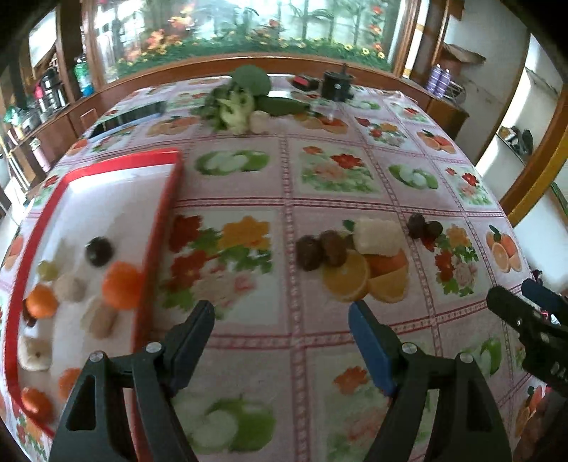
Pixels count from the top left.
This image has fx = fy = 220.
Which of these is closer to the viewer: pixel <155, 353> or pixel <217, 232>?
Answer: Pixel <155, 353>
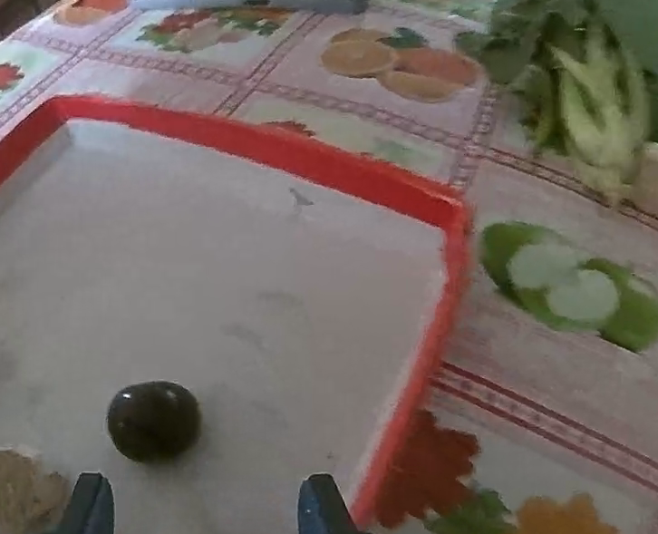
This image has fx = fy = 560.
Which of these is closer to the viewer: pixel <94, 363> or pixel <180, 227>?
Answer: Pixel <94, 363>
